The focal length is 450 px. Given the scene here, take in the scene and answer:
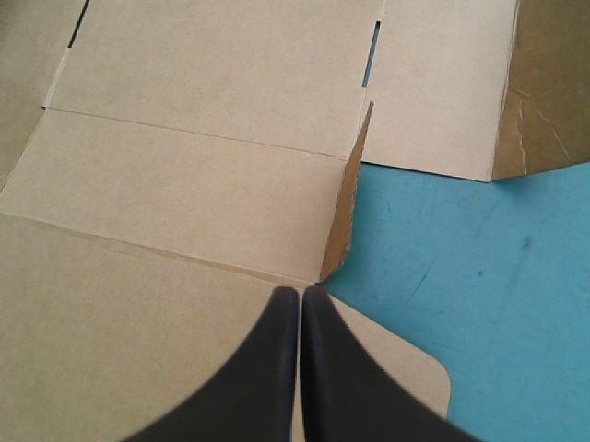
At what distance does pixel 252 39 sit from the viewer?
39.4 cm

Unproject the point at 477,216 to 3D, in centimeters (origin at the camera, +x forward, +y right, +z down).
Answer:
(32.6, 13.0, 1.2)

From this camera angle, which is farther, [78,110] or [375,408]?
[78,110]

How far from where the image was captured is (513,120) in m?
0.329

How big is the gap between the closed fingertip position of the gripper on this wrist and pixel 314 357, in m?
0.037

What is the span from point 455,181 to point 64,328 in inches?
12.48

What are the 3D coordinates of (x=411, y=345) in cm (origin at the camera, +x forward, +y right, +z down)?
(31.1, 8.0, 9.9)

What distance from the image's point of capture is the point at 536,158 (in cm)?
30.0

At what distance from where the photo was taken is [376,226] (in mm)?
336

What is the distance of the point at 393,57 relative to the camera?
14.42 inches

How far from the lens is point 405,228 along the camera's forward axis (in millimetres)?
332

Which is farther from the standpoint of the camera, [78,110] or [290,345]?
[78,110]

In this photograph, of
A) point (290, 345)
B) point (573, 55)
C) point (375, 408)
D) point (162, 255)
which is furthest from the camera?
point (162, 255)

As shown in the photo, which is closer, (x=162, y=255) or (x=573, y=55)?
(x=573, y=55)

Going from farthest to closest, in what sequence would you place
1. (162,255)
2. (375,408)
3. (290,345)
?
(162,255), (290,345), (375,408)

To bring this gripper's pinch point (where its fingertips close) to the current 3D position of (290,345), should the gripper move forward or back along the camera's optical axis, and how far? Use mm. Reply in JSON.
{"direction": "back", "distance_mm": 32}

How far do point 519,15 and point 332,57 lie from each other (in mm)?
146

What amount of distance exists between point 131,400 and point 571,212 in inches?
13.30

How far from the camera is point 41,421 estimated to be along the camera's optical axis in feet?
1.114

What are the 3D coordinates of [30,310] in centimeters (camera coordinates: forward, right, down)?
(36.3, -20.8, 8.8)

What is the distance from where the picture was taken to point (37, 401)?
34.3 cm

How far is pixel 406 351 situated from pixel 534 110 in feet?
0.609

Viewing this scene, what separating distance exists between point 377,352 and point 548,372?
0.107 m

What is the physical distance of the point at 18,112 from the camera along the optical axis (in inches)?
16.43

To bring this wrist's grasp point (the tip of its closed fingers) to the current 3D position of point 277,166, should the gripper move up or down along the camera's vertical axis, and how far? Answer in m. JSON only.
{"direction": "up", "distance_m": 0.059}

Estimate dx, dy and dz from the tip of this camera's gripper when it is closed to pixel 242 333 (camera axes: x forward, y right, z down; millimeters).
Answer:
(210, -38, 66)

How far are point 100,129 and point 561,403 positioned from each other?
1.318ft
